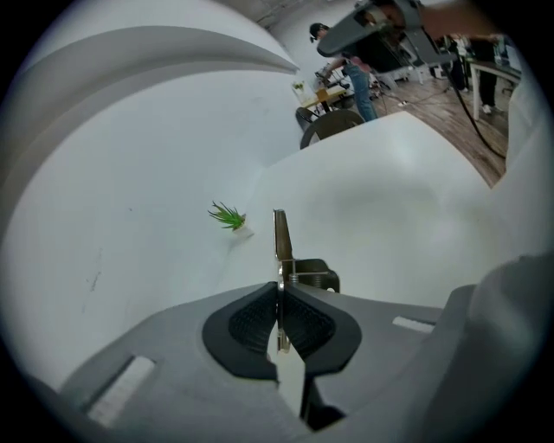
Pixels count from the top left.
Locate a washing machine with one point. The camera can't see the washing machine from here.
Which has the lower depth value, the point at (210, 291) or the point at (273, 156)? The nearer one is the point at (210, 291).
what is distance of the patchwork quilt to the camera This photo doesn't show any patchwork quilt.
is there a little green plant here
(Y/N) Y
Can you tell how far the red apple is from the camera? There isn't a red apple in this view.
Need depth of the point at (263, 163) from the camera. 24 inches.
